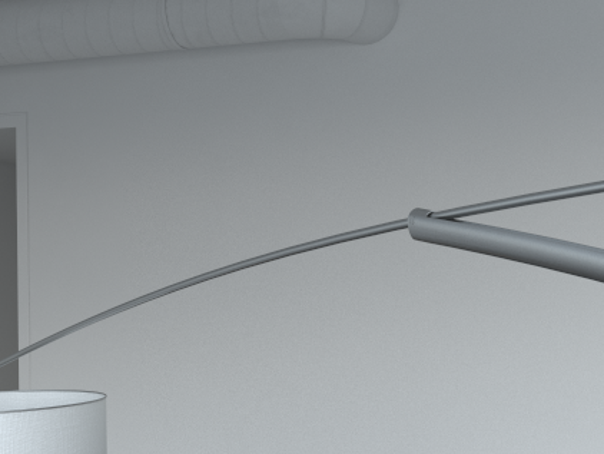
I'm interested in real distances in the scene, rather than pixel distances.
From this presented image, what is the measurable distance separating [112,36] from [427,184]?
5.01ft

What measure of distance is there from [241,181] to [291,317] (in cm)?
67

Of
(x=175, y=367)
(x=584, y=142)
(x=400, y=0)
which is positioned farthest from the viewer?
(x=175, y=367)

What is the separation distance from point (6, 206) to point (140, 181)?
2027 mm

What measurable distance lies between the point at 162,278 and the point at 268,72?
1080mm

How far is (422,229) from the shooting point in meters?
1.17

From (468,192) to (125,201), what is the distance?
5.54 ft

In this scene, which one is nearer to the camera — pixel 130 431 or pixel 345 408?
pixel 345 408

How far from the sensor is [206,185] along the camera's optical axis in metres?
5.93

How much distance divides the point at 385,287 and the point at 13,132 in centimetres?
219

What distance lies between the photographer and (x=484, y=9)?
541cm

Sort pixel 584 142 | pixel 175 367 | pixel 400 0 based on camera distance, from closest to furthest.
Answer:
1. pixel 584 142
2. pixel 400 0
3. pixel 175 367

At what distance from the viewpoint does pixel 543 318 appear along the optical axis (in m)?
5.26

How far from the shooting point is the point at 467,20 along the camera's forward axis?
544 cm

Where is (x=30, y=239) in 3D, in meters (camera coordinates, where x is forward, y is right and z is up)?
(6.31, -1.30, -0.06)

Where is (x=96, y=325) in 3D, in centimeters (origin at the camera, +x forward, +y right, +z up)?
(615, -96, -47)

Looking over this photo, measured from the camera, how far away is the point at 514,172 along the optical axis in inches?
210

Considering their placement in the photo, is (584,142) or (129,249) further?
(129,249)

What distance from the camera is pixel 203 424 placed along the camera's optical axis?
5899 millimetres

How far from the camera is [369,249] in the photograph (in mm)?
5589

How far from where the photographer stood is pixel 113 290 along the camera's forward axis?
611 cm

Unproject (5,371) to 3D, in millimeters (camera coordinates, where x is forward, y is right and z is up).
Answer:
(7756, -1745, -855)

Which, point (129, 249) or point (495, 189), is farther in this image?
point (129, 249)
